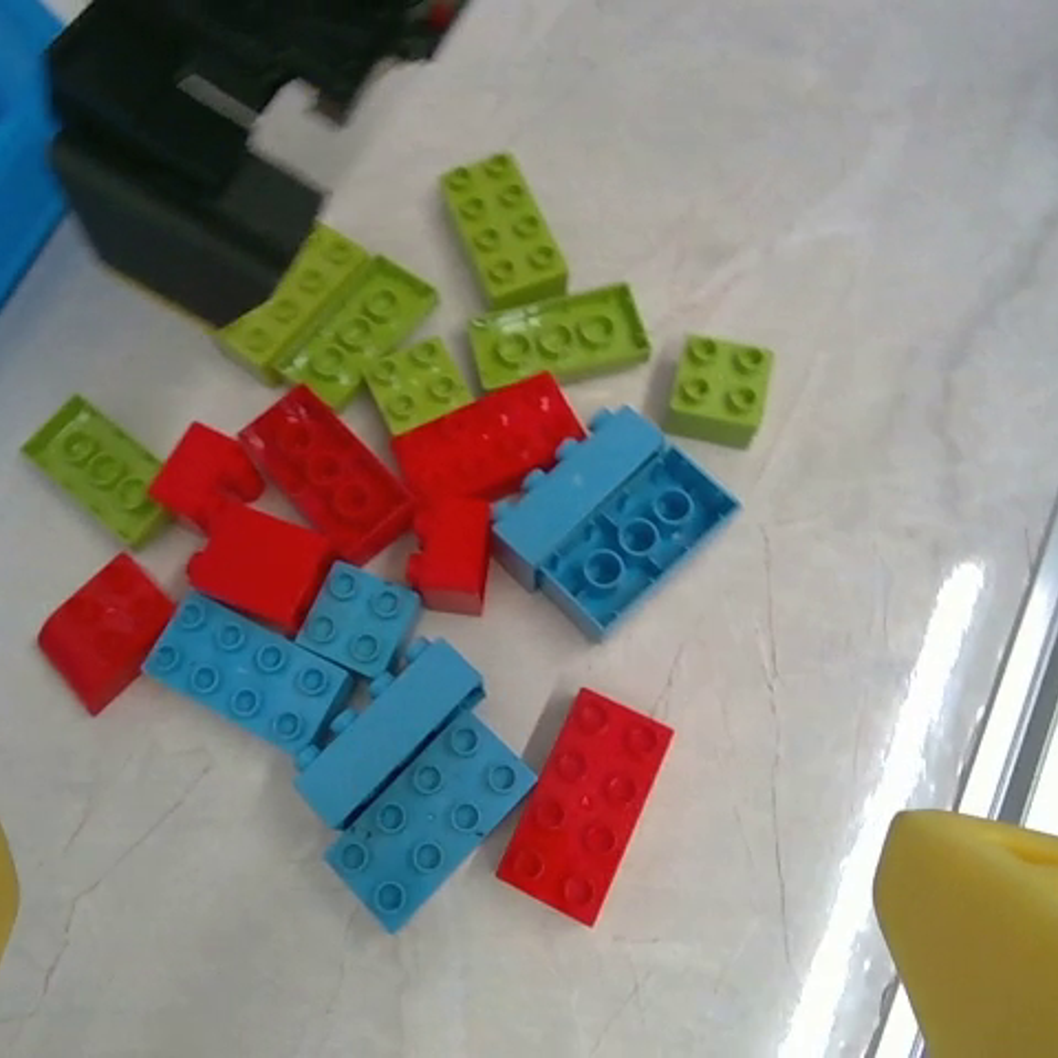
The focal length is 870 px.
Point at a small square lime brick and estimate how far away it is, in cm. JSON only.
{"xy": [719, 382], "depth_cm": 30.4}
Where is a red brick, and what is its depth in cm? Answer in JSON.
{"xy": [587, 803], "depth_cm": 25.9}
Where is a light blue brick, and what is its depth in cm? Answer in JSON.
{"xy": [428, 816], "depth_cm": 26.0}
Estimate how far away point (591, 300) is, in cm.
33.1
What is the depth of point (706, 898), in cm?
26.5
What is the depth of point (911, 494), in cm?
30.3
